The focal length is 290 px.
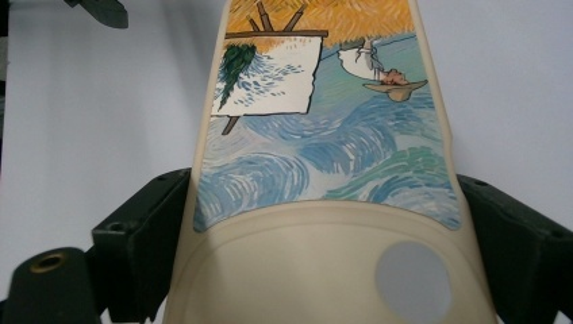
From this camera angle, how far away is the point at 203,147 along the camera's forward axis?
0.083m

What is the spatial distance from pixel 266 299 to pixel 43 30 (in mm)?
330

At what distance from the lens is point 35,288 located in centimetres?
4.8

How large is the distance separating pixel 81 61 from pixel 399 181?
0.280m

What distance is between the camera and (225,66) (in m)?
0.094

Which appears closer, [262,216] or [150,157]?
[262,216]

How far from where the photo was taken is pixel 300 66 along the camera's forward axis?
0.297ft

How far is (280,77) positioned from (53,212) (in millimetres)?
194

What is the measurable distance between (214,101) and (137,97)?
0.169 meters

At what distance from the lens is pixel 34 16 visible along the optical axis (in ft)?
0.894

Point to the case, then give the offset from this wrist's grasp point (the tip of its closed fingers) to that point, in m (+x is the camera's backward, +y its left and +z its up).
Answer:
(325, 168), offset (0.037, -0.001, 0.005)

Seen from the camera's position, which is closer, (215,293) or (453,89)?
(215,293)

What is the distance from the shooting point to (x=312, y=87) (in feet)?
0.285

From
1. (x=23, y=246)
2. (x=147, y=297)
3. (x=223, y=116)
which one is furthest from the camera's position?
(x=23, y=246)

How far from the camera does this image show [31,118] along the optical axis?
8.90 inches

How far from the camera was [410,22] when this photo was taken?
0.094 meters

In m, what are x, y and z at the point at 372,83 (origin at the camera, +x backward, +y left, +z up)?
(-0.085, -0.025, 0.023)

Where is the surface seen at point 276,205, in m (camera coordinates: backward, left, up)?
(-0.073, 0.002, -0.011)
